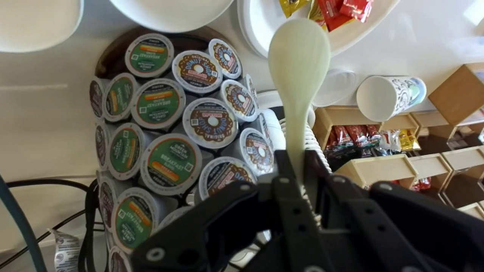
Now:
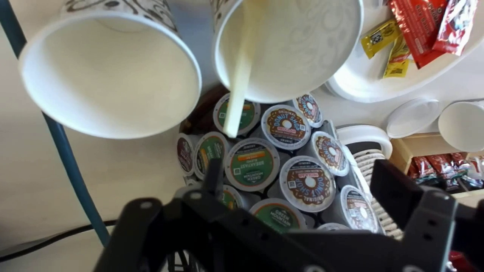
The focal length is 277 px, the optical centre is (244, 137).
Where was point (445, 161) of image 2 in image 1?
[361, 132]
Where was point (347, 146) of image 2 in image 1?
[272, 109]
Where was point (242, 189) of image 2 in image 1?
[145, 126]
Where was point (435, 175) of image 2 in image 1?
[351, 143]
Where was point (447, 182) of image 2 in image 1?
[362, 151]
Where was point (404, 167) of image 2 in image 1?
[325, 134]
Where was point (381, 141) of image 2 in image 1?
hidden
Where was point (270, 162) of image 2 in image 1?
[176, 101]
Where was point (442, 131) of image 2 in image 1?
[359, 104]
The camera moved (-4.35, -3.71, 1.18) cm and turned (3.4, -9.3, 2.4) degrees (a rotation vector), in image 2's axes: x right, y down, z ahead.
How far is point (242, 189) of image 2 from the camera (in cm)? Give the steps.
In image 1: (145, 126)
Lens distortion: small
With the camera's turn undone = (145, 126) rotated by (-3.4, 9.3, -2.4) degrees = (193, 146)
Parallax in x = 193 - 242 = -49 px
Pixels from centre = 193 - 244 = -51 px
Depth = (focal length * move right - pixels from centre * move ahead) / parallax = (277 * (-4.35) - (-51) * 1.18) / (-49) = (-1204.95 - (-60.18)) / (-49) = -1144.77 / (-49) = 23.4 cm
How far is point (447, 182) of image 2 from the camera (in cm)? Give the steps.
In image 1: (362, 151)
Lens distortion: small
With the camera's turn undone = (362, 151) rotated by (-3.4, 9.3, -2.4) degrees = (421, 163)
Parallax in x = 421 - 447 = -26 px
Pixels from centre = 421 - 244 = 177 px
Depth = (focal length * move right - pixels from centre * move ahead) / parallax = (277 * (-4.35) - 177 * 1.18) / (-26) = (-1204.95 - 208.86) / (-26) = -1413.81 / (-26) = 54.4 cm
